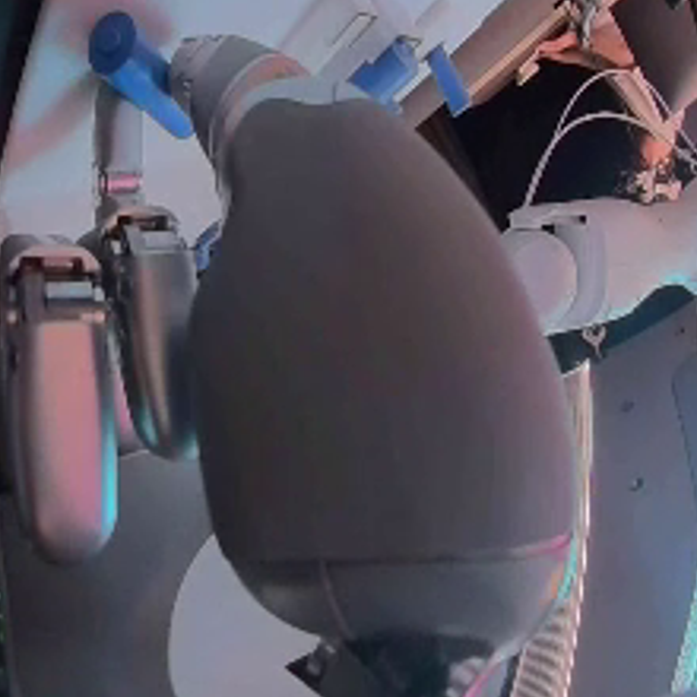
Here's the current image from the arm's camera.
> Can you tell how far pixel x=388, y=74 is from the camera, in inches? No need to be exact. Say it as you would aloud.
seven inches
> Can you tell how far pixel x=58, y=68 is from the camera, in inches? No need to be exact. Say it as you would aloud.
three inches
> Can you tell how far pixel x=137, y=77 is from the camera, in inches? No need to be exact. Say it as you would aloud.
four inches
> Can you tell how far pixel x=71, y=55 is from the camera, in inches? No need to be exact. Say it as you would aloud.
three inches
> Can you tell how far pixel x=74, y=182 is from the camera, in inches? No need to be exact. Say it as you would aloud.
five inches
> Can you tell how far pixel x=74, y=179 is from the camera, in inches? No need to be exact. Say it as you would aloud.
five inches
